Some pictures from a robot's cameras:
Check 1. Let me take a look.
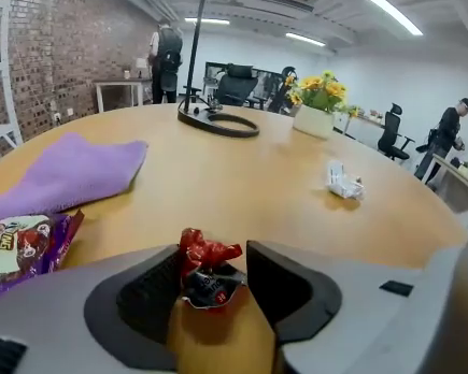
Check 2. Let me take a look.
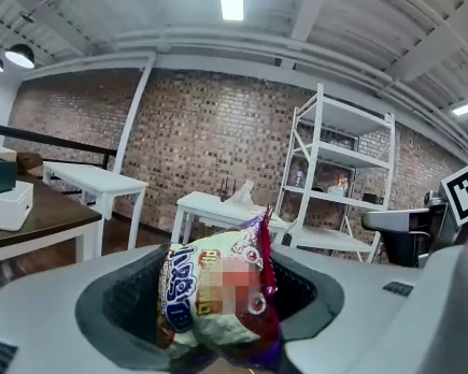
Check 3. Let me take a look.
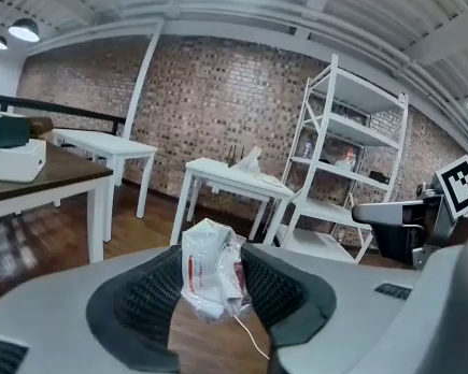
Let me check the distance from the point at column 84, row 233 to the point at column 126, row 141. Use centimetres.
90 cm or so.
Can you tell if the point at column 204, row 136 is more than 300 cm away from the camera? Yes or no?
no
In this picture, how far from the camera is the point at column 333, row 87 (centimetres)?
Close to 110 cm.
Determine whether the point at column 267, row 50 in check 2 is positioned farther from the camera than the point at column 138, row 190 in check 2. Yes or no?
yes
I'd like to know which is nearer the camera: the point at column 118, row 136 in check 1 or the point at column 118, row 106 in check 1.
The point at column 118, row 136 in check 1 is closer to the camera.
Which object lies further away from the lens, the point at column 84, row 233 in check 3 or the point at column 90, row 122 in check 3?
The point at column 90, row 122 in check 3, I'd say.
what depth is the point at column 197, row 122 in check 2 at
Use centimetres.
Its depth is about 191 cm.
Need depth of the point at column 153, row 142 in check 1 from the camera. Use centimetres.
Estimated at 24 cm.
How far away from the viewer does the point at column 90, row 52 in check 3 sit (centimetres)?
164 cm.
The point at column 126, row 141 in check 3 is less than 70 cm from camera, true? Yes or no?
no
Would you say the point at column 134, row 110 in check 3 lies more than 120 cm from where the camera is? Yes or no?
yes
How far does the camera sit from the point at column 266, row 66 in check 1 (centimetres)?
Close to 449 cm.
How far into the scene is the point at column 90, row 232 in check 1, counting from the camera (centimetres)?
Estimated at 10 cm.
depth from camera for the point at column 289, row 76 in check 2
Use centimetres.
186 cm or so.
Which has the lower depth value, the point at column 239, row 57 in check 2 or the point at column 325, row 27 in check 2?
The point at column 325, row 27 in check 2 sits closer.
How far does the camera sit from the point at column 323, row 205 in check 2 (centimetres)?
Roughly 198 cm.
